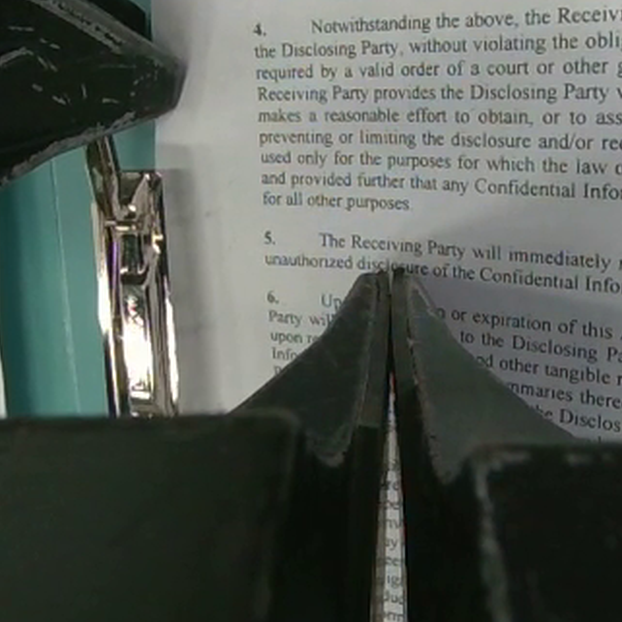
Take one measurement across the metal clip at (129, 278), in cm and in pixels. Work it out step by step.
True size ≈ 1.5 cm
Opposite edges: (100, 281), (168, 275)
Apparent size = √((168 − 100)² + (281 − 275)²) = 68 px
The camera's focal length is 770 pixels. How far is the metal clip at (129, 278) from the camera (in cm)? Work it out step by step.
Depth = focal length × true size / apparent size = 770 × 1.5 / 68 = 17.0 cm
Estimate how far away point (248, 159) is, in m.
0.161
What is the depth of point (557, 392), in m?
0.141
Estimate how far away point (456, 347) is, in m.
0.103
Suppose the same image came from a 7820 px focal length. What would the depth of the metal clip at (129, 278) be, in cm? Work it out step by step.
Depth = focal length × true size / apparent size = 7820 × 1.5 / 68 = 172.5 cm
